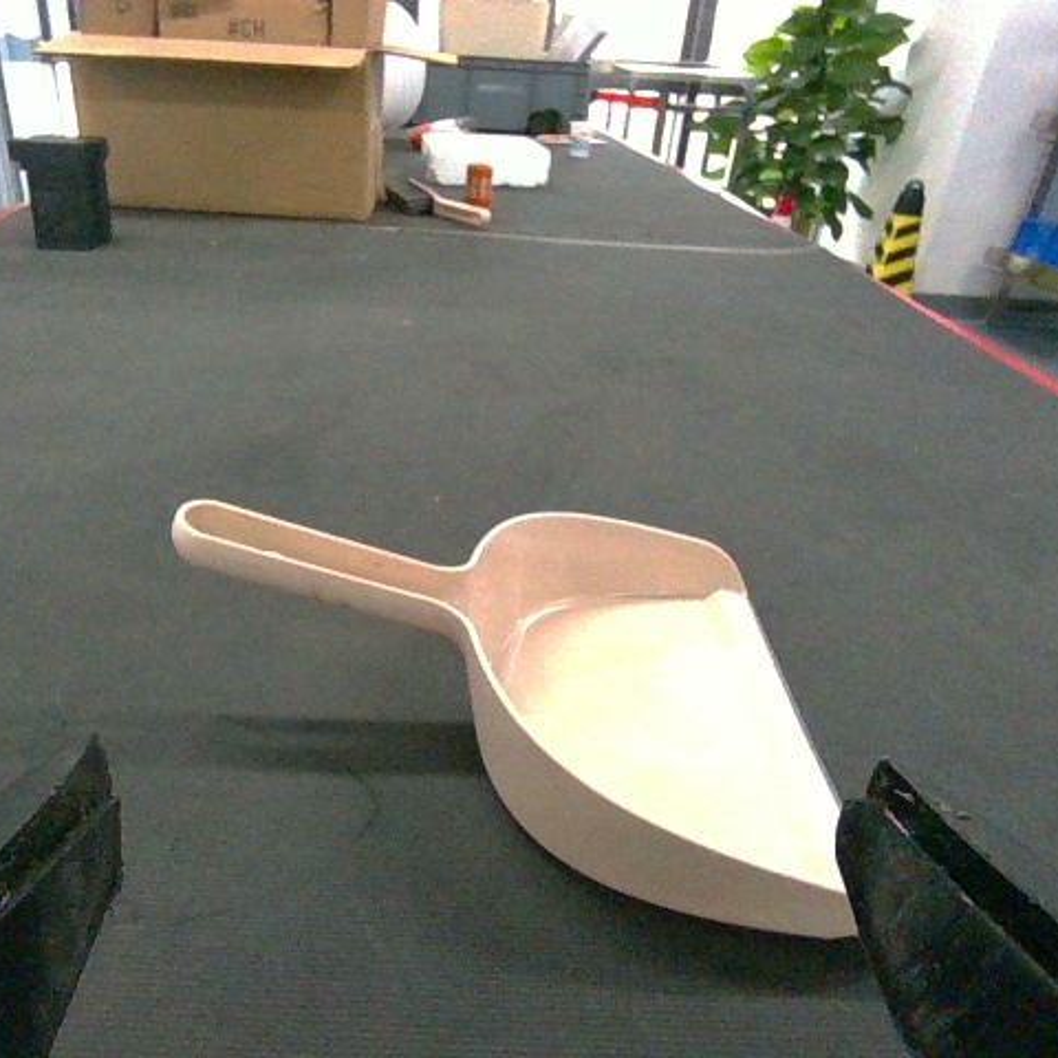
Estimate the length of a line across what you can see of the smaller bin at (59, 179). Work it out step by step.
Actual size ≈ 14.7 cm
Edges: (57, 138), (63, 248)
Size in the image = sqrt((63 - 57)^2 + (248 - 138)^2) = 110 px
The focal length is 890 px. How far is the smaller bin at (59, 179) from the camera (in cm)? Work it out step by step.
Depth = focal length * actual size / size in the image = 890 * 14.7 / 110 = 118.9 cm
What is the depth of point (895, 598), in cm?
50.5
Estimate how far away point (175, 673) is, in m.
0.422
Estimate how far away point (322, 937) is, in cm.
30.1
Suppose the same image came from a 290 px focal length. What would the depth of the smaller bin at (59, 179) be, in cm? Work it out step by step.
Depth = focal length * actual size / size in the image = 290 * 14.7 / 110 = 38.8 cm
